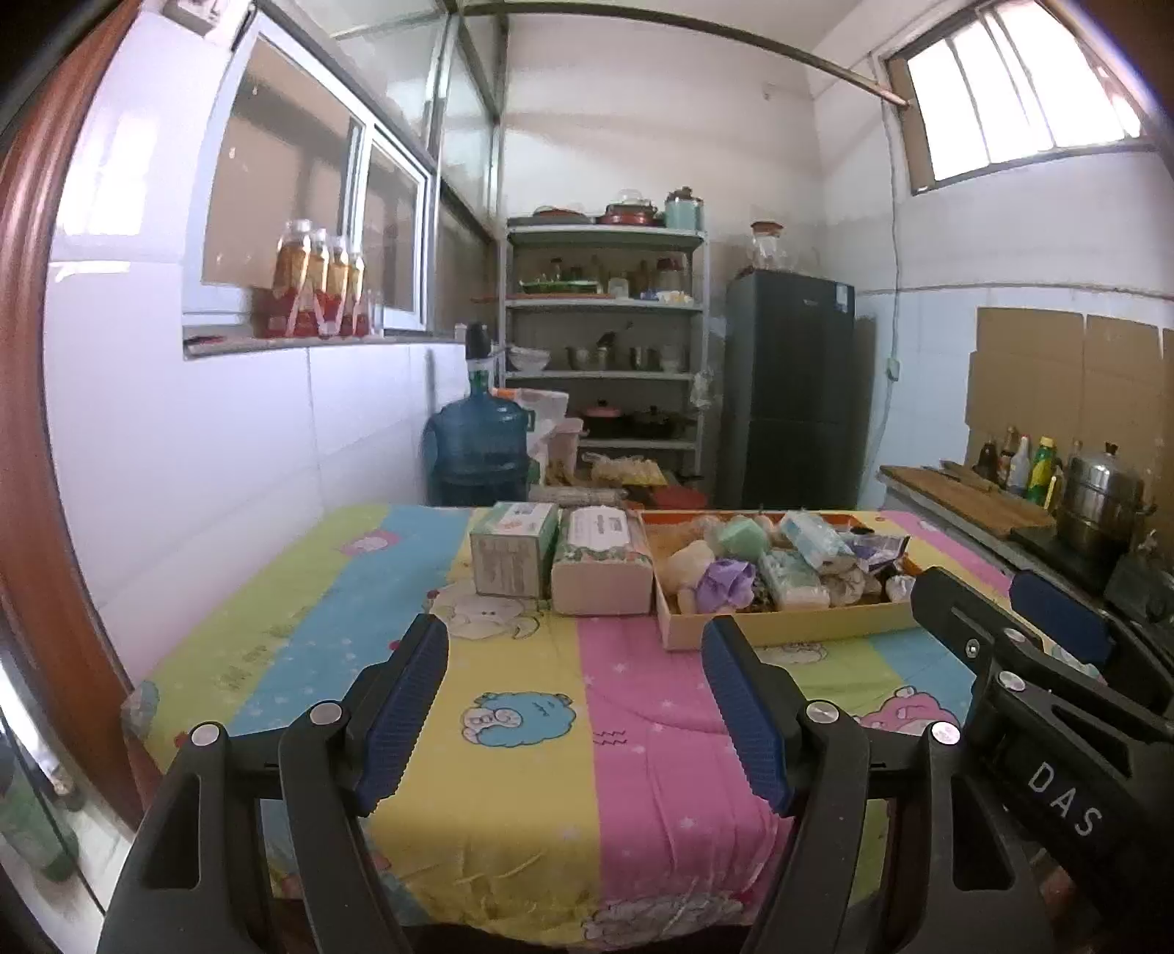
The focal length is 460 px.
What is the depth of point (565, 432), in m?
1.644
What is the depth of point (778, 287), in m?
1.762
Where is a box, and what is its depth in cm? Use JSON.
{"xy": [511, 541], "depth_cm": 40.2}
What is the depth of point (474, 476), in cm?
118.9
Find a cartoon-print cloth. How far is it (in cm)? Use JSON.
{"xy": [572, 800], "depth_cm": 21.2}
